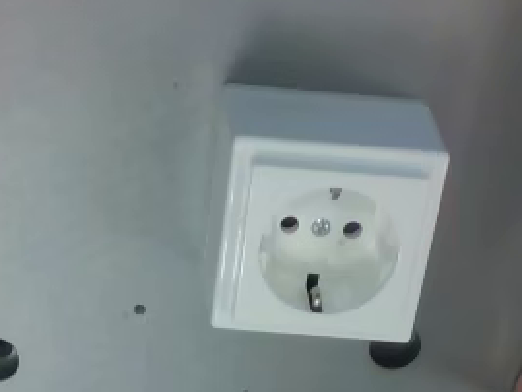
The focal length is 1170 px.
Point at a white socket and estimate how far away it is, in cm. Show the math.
Location: (330, 181)
Opposite edges: (317, 334), (338, 96)
Apparent size = √((338 - 317)² + (334 - 96)²) = 239 px
Physical size ≈ 7.3 cm
Distance from the camera = focal length · physical size / apparent size = 1170 · 7.3 / 239 = 35.7 cm
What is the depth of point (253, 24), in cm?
35.4
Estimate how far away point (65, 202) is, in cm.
38.1
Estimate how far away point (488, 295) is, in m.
0.399
